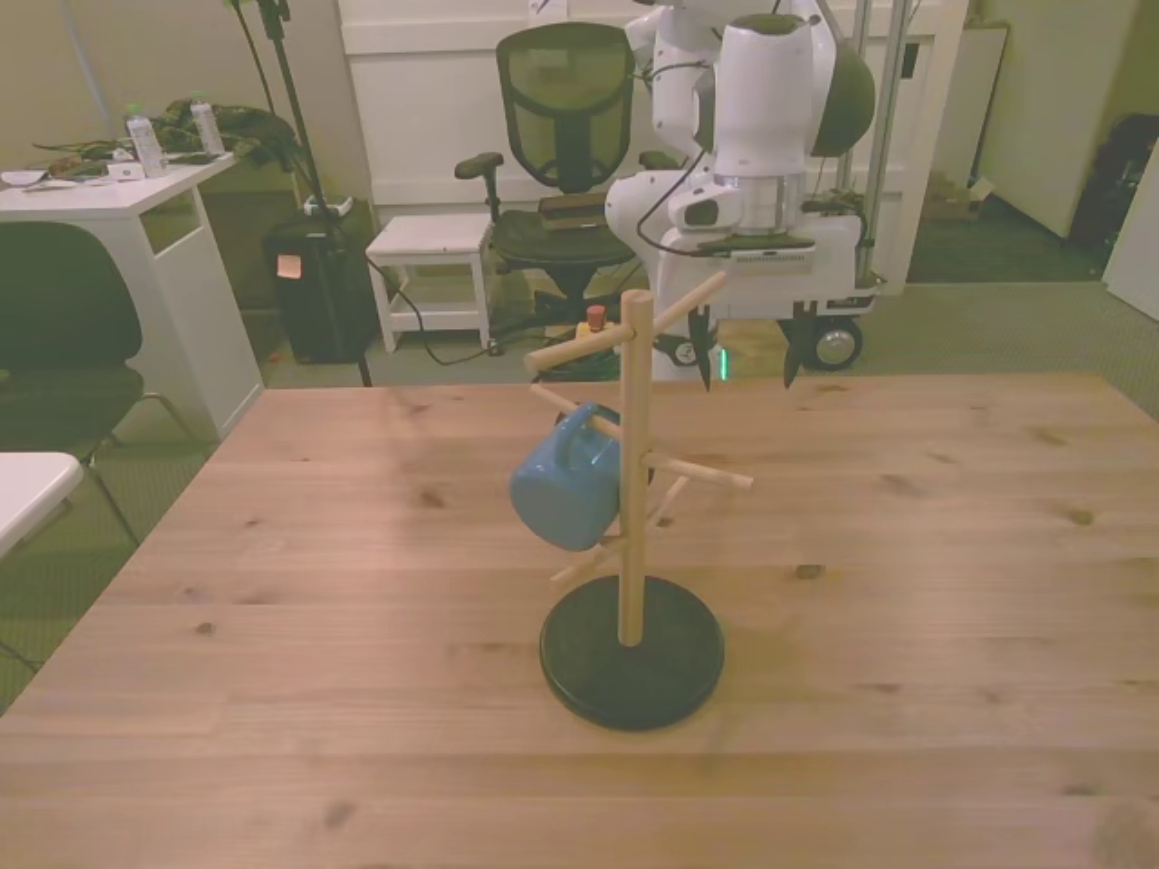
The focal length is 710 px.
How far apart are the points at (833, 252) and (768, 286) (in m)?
0.068
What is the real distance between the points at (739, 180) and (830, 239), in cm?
11.1
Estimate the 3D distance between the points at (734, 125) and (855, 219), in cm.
15.8
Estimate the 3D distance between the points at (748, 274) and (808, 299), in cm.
7.0
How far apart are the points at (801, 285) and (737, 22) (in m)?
0.243
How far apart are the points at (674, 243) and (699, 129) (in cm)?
11.6
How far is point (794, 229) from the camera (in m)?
0.689
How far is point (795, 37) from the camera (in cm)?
60.3
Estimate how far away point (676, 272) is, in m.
0.712
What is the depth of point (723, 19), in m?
0.825
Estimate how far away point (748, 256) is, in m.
0.704
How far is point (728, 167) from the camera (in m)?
0.657
